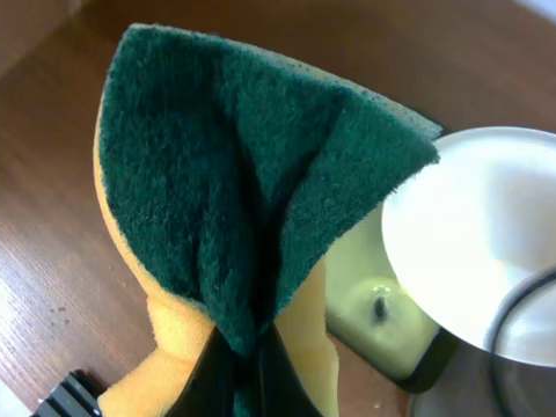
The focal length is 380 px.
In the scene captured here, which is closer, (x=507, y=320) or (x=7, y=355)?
(x=507, y=320)

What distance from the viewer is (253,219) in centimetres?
8.7

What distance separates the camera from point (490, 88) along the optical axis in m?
0.520

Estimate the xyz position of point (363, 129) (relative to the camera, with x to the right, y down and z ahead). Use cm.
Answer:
(1.9, -1.8, 8.5)

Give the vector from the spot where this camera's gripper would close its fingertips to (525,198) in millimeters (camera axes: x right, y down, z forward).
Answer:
(204, -42, 218)

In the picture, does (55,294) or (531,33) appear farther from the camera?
(531,33)

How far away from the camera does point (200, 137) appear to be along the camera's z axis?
0.083 m

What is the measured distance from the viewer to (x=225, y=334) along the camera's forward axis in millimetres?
82

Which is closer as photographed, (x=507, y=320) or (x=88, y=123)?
(x=507, y=320)

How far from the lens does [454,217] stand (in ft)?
1.049

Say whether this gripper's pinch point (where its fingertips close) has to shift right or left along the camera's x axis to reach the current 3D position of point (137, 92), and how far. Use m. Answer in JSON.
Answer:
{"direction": "left", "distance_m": 0.022}

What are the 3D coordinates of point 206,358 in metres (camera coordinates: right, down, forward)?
(-0.014, 0.029, 0.072)

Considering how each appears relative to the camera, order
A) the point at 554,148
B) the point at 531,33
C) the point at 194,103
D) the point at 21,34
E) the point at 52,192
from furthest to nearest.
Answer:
the point at 531,33, the point at 21,34, the point at 52,192, the point at 554,148, the point at 194,103

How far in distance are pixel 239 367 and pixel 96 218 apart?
0.416 meters

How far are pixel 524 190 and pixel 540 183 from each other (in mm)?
12

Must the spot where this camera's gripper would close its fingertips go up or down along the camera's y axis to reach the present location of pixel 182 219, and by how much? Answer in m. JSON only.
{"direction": "up", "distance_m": 0.032}

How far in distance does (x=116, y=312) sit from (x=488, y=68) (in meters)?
0.567

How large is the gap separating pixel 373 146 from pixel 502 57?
566 mm

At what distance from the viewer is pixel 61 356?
0.389 m

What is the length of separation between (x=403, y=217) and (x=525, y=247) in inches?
4.22

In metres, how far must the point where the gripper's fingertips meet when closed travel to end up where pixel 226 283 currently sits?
0.022

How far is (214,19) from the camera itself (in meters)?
0.525

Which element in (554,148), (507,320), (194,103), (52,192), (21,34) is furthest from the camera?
(21,34)

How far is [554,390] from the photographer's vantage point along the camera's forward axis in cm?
41.2

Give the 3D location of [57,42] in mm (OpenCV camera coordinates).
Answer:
(-307, -231, 497)

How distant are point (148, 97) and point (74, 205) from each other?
0.417m

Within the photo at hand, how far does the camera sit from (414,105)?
0.504 meters
